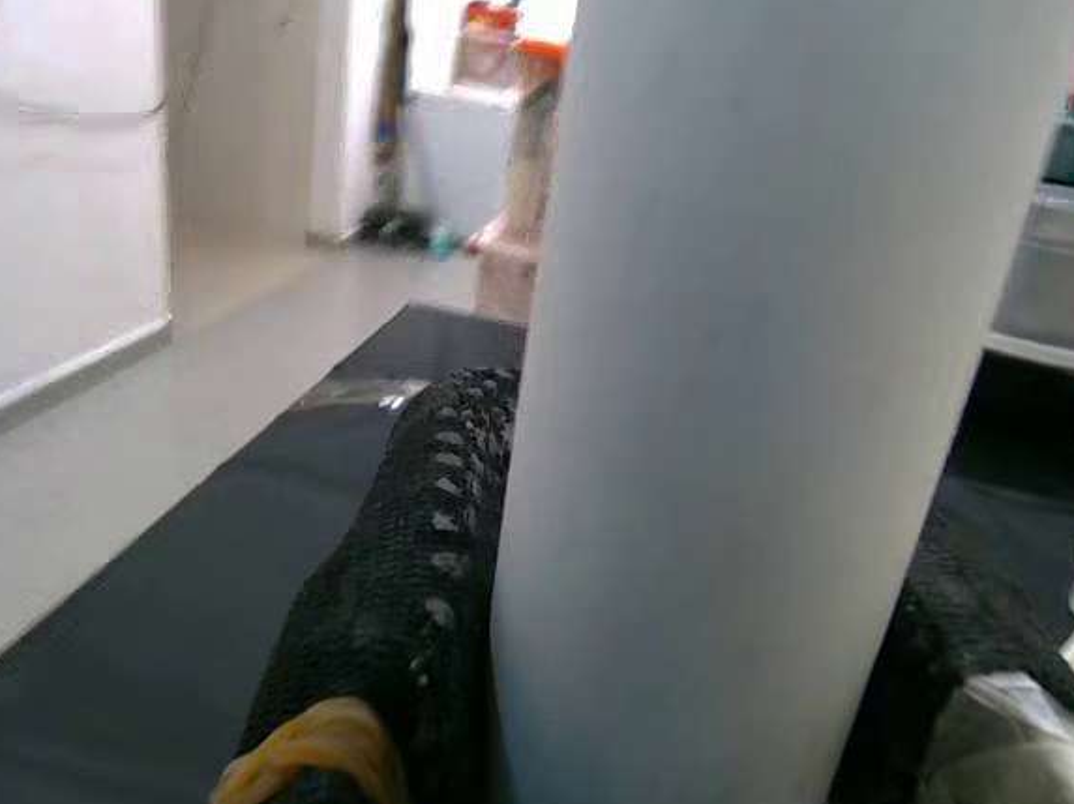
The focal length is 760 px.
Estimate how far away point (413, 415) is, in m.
0.076
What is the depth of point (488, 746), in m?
0.061
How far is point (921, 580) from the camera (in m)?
0.062
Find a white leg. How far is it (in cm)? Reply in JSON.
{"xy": [784, 310], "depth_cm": 4.9}
